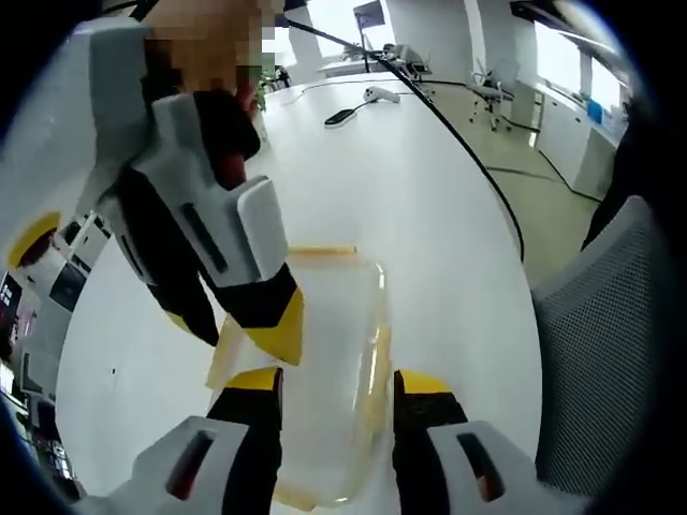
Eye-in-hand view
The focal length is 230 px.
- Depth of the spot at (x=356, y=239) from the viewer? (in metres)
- Approximately 0.266 m.
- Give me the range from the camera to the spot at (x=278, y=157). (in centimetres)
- Roughly 45.0 cm.
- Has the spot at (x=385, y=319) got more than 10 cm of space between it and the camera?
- Yes.
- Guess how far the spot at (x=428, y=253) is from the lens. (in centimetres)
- The camera is 23.6 cm from the spot at (x=428, y=253).
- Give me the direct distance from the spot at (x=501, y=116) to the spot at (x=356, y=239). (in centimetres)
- About 382.8 cm apart.
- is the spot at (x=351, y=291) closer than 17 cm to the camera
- No.
